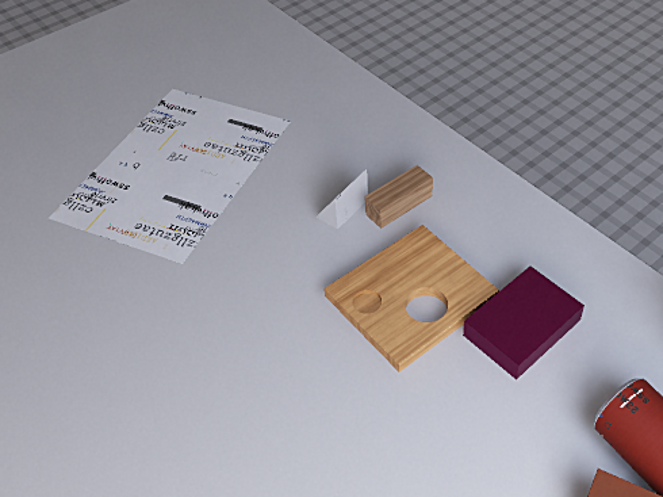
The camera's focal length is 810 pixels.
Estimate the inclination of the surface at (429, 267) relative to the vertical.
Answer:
about 90 degrees
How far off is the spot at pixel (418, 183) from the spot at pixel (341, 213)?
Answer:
about 110 millimeters
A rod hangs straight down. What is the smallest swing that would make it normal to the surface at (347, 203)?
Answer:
about 90 degrees
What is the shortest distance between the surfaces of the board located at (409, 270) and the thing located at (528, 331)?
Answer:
about 7 millimeters
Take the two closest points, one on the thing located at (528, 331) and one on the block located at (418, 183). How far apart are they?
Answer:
about 187 millimeters
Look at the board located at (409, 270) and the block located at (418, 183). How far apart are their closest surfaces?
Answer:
about 41 millimeters
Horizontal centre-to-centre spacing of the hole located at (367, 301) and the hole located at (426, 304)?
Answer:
about 71 millimeters
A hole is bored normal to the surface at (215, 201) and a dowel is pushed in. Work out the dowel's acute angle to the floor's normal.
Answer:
about 0 degrees
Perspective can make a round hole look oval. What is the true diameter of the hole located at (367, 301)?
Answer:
about 35 millimeters
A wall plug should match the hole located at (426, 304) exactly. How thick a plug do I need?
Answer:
about 51 millimeters
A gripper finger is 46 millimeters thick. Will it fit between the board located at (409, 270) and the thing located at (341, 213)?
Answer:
yes
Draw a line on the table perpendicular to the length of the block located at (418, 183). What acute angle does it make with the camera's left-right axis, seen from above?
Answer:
about 58 degrees
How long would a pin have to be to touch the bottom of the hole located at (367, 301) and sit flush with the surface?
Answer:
about 7 millimeters
